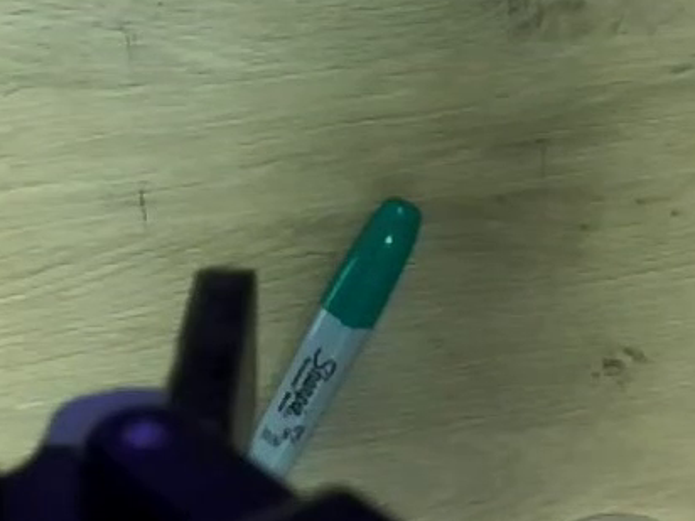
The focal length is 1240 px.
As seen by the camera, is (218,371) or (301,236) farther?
(301,236)

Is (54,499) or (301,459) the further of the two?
(301,459)

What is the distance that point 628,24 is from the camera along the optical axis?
0.469 m

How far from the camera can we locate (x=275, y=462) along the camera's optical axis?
51.9 cm

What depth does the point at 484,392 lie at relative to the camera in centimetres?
52.6

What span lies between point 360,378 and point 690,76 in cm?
18.0

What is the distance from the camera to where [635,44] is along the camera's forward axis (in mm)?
472

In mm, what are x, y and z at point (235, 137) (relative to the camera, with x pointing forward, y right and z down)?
(471, -43, -47)

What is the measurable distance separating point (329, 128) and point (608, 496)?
0.212 meters

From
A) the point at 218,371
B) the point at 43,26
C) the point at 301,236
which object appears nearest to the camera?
the point at 218,371

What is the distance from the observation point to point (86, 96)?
459 mm

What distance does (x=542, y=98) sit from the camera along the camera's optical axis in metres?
0.477

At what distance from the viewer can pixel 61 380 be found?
50.5cm

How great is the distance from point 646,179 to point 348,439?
0.165 meters

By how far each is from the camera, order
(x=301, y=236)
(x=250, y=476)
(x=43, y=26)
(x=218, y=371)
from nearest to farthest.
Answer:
(x=250, y=476) → (x=218, y=371) → (x=43, y=26) → (x=301, y=236)

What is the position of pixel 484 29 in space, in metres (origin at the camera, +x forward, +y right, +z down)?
(0.464, 0.052, -0.087)

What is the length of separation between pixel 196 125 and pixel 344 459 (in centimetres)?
16.1

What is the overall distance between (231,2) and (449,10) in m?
0.081

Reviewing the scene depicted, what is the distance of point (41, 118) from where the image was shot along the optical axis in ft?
1.512

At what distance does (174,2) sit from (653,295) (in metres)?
0.229

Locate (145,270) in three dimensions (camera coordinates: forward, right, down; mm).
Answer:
(489, -80, 4)

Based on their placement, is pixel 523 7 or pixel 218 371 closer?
pixel 218 371

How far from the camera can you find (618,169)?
1.613 feet
